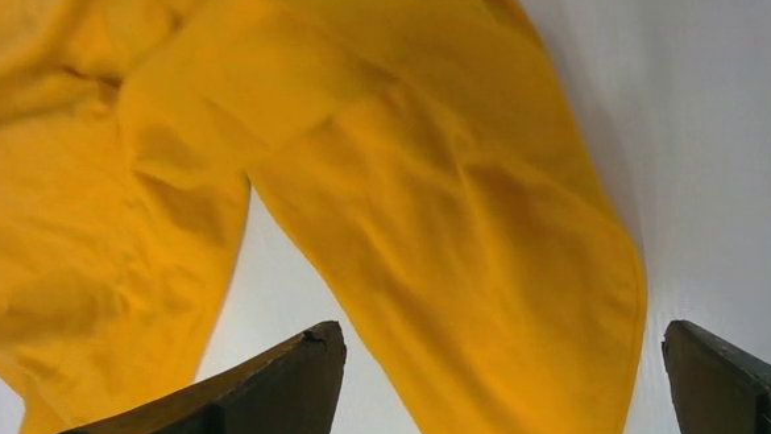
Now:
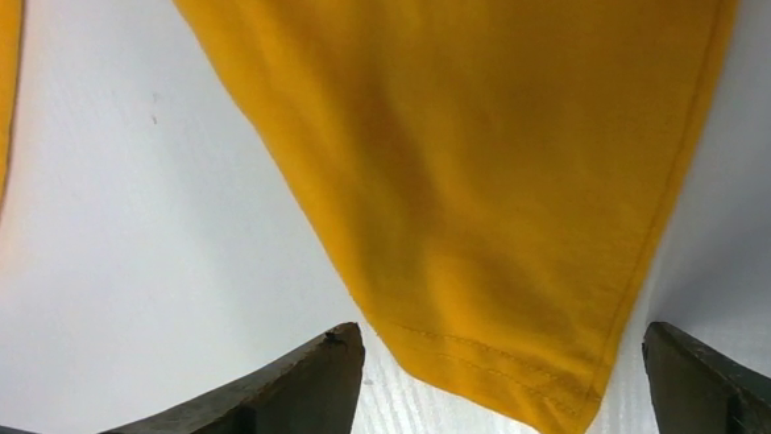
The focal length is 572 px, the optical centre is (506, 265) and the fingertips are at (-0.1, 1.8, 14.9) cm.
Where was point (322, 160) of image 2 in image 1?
[426, 387]
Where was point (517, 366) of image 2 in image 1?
out of view
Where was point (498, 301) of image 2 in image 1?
out of view
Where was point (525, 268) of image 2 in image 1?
out of view
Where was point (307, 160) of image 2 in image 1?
[413, 382]
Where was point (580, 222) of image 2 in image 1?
[579, 408]
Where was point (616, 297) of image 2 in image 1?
out of view
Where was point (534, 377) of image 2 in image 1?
out of view
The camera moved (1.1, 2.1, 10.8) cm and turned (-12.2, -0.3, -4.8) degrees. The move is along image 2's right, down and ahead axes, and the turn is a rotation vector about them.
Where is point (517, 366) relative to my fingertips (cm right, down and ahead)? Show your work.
Same point in image 1: out of view, so can't triangulate
Depth by eye ≈ 16.9 cm
Right of the camera = (x − centre x) × depth ÷ focal length = (517 − 506) × 16.9 ÷ 572 = 0.3 cm
Down from the camera = (y − centre y) × depth ÷ focal length = (366 − 265) × 16.9 ÷ 572 = 3.0 cm
From the fingertips = (right, down, depth) − fingertips = (0.3, 3.0, 16.9) − (-0.1, 1.8, 14.9) = (0.4, 1.2, 2.0) cm
Between the fingers? no
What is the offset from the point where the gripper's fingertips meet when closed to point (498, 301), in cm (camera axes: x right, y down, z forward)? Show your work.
Same point in image 1: out of view, so can't triangulate
Depth by eye ≈ 15.9 cm
Right of the camera = (x − centre x) × depth ÷ focal length = (498 − 506) × 15.9 ÷ 572 = -0.2 cm
Down from the camera = (y − centre y) × depth ÷ focal length = (301 − 265) × 15.9 ÷ 572 = 1.0 cm
From the fingertips = (right, down, depth) − fingertips = (-0.2, 1.0, 15.9) − (-0.1, 1.8, 14.9) = (-0.1, -0.8, 1.0) cm
Between the fingers? maybe
